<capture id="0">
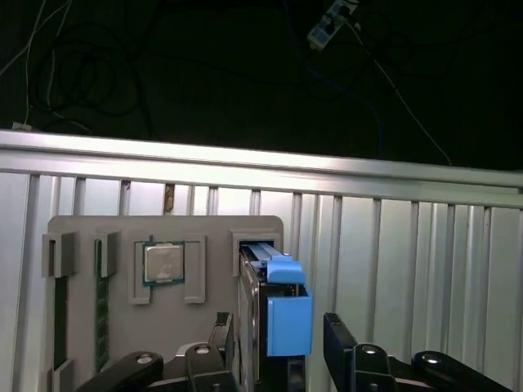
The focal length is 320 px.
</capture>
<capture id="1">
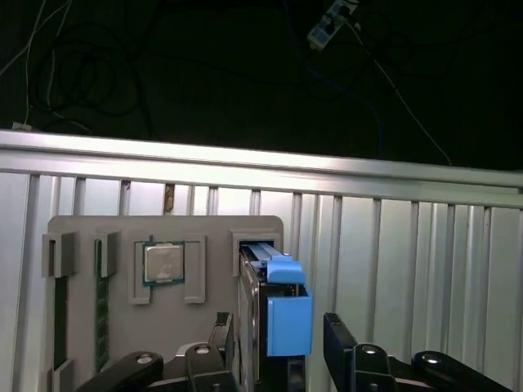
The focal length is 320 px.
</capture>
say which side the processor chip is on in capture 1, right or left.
Left.
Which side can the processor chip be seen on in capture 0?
Left.
